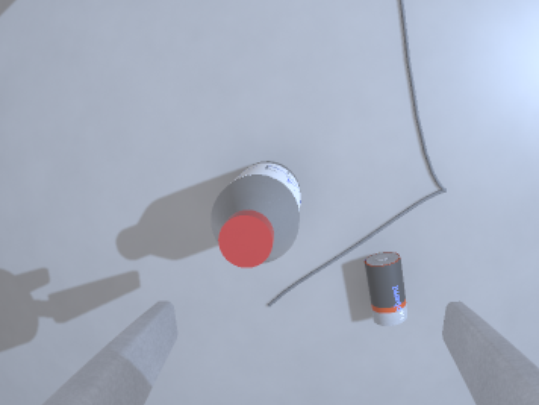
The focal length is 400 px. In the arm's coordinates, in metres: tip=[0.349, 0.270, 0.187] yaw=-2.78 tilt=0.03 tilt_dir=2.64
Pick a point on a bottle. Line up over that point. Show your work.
Bottle: pixel (252, 228)
Going straight down, the gripper lands at: (305, 196)
Error right in the image ~ -0.029 m
Error up in the image ~ 0.011 m (as if seen from straight overhead; perspective puts the point's pixel below the landing spot)
Image right, in the arm's axes = (cos(yaw), sin(yaw)) = (cos(-2.78), sin(-2.78)) = (-0.935, -0.354)
Image up, in the arm's axes = (-sin(yaw), cos(yaw)) = (0.354, -0.935)
Move = error right * image right + error up * image up = -0.029 * (-0.935, -0.354) + 0.011 * (0.354, -0.935) = (0.031, 0.000) m
Goal = tip + move = (0.349, 0.270) + (0.031, 0.000) = (0.380, 0.270) m
Distance to move = sqrt(0.031**2 + 0.000**2) = 0.031 m
Lined up before the move (within 0.02 m)? 0.031 >= 0.02, so no
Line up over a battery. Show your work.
Battery: pixel (386, 288)
Going straight down, the gripper lands at: (305, 196)
Error right in the image ~ 0.071 m
Error up in the image ~ -0.075 m
Image right, in the arm's axes = (cos(yaw), sin(yaw)) = (cos(-2.78), sin(-2.78)) = (-0.935, -0.354)
Image up, in the arm's axes = (-sin(yaw), cos(yaw)) = (0.354, -0.935)
Move = error right * image right + error up * image up = 0.071 * (-0.935, -0.354) + (-0.075) * (0.354, -0.935) = (-0.093, 0.045) m
Goal = tip + move = (0.349, 0.270) + (-0.093, 0.045) = (0.256, 0.315) m
Distance to move = sqrt((-0.093)**2 + 0.045**2) = 0.103 m
Lined up before the move (within 0.02 m)? 0.103 >= 0.02, so no
